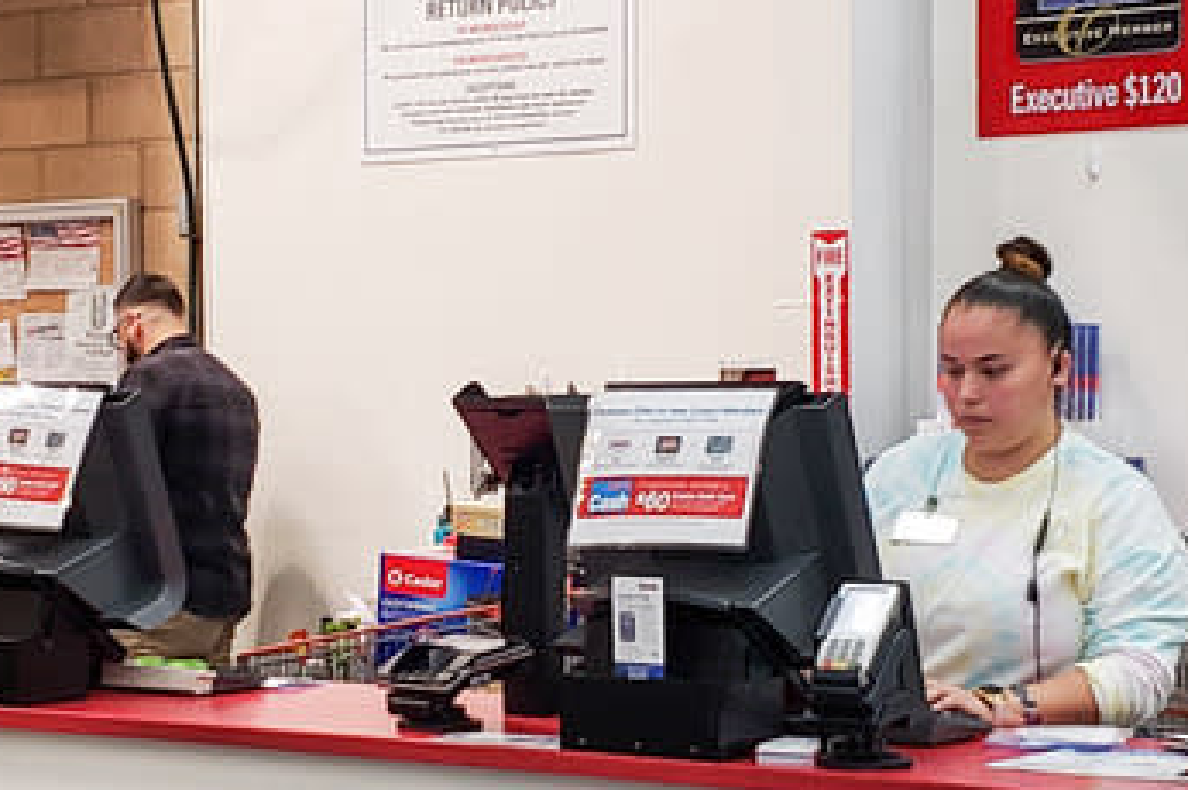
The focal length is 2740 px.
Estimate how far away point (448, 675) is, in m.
3.654
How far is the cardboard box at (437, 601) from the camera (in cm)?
664.5
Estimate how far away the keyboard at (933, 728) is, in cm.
349.5
